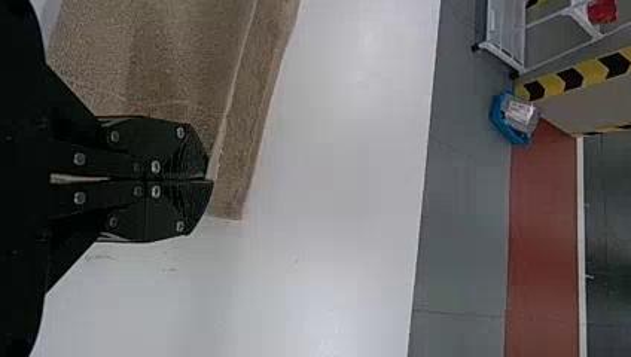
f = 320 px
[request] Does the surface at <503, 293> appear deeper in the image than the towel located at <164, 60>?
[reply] yep
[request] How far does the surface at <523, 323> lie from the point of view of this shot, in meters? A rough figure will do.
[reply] 1.83
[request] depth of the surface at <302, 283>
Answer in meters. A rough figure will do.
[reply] 0.31
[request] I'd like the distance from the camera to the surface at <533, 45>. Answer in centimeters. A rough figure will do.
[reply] 202
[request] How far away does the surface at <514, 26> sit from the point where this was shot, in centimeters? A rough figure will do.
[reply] 201
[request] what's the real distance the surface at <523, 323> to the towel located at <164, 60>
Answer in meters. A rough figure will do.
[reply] 2.24
